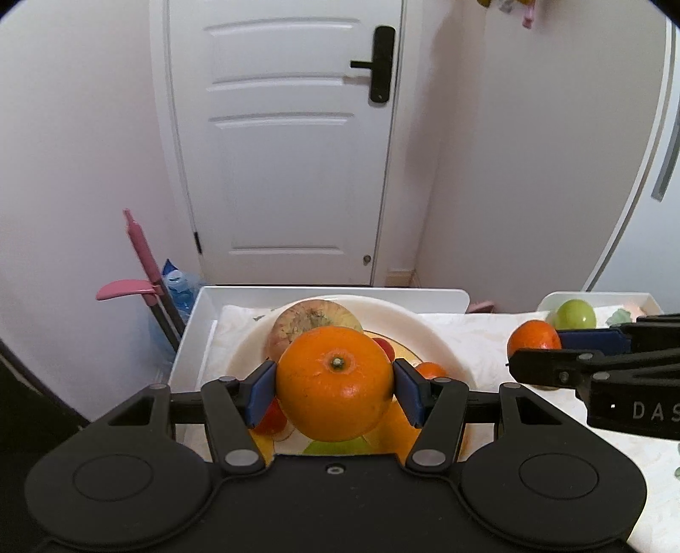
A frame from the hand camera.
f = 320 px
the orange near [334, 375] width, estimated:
51mm
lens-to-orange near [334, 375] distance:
127mm
